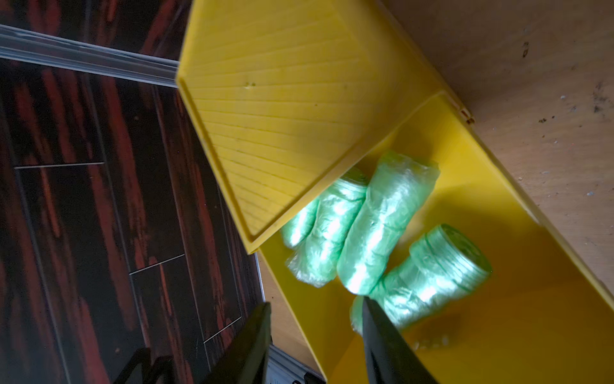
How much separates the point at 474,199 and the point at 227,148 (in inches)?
7.88

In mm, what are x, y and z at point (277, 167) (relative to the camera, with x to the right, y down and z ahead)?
(-25, -16, 159)

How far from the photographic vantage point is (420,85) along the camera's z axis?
8.9 centimetres

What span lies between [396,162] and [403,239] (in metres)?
0.068

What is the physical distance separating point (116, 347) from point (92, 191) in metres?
0.305

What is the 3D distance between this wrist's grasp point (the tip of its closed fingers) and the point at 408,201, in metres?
0.085

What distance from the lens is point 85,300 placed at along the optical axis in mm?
416

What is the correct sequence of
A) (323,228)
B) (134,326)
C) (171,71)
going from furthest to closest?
(171,71)
(134,326)
(323,228)

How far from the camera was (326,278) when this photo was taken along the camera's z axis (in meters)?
0.199

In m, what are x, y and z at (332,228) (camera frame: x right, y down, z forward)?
(0.018, 0.030, 0.177)

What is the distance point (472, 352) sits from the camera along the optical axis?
0.411 ft

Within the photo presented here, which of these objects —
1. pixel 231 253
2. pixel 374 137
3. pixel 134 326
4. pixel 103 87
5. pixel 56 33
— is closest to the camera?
pixel 374 137

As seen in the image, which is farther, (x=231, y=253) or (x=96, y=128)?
(x=231, y=253)

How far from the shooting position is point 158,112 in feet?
1.661

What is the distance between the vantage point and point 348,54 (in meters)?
0.109

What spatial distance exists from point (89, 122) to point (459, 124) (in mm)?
608

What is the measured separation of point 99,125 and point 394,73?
0.578 m

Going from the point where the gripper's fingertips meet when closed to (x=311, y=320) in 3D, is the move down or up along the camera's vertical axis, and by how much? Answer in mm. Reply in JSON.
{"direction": "down", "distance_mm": 62}

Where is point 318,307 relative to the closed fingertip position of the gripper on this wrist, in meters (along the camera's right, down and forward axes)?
(0.006, 0.054, 0.111)

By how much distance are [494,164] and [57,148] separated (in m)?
0.630

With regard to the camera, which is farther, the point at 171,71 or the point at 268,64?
the point at 171,71

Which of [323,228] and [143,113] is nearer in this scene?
[323,228]

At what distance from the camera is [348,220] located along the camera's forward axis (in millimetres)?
172

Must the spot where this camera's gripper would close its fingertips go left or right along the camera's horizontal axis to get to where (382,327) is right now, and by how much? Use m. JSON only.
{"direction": "right", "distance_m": 0.023}

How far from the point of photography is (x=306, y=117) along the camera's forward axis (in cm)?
13.3

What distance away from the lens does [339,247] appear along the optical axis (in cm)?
18.8

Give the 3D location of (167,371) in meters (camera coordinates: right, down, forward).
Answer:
(-0.149, 0.174, 0.221)
